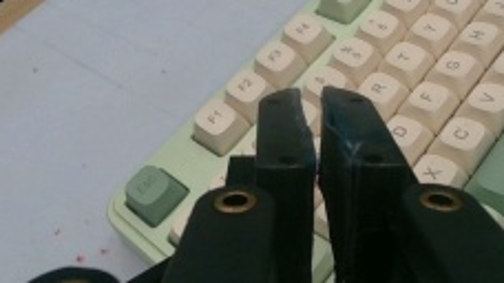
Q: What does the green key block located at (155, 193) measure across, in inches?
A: 0.8 in
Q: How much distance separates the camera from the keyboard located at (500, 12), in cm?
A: 19.5 cm
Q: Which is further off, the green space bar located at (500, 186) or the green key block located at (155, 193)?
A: the green key block
